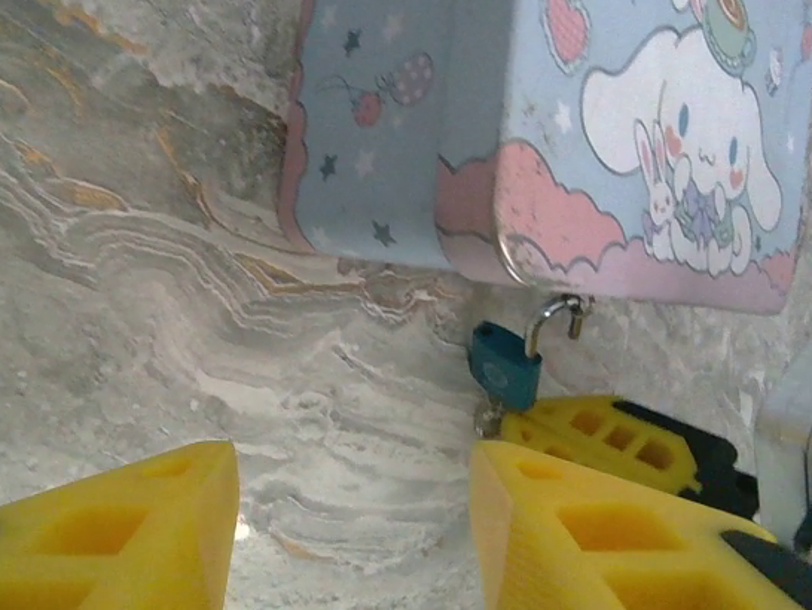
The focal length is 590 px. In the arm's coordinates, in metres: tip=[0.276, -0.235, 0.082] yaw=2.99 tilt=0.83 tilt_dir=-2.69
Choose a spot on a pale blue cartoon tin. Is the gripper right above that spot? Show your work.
Pale blue cartoon tin: pixel (635, 75)
Where the gripper would land: (169, 390)
Error right in the picture: about 0.071 m
Error up in the picture: about 0.072 m
Picture right, in the arm's axes = (cos(yaw), sin(yaw)) = (cos(2.99), sin(2.99)) = (-0.989, 0.151)
Picture up, in the arm's axes = (-sin(yaw), cos(yaw)) = (-0.151, -0.989)
Move = error right * picture right + error up * picture up = 0.071 * (-0.989, 0.151) + 0.072 * (-0.151, -0.989) = (-0.081, -0.060) m
Goal = tip + move = (0.276, -0.235) + (-0.081, -0.060) = (0.195, -0.295) m
Distance to move = sqrt((-0.081)^2 + (-0.060)^2) = 0.101 m
Lined up (within 0.02 m)? 0.101 >= 0.02, so no
